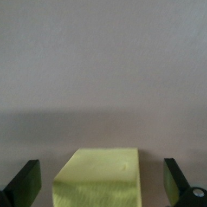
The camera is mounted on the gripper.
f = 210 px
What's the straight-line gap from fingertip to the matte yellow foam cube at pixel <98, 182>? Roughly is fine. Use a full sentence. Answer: Measured from the fingertips, the matte yellow foam cube at pixel <98, 182> is 0.03 meters away.
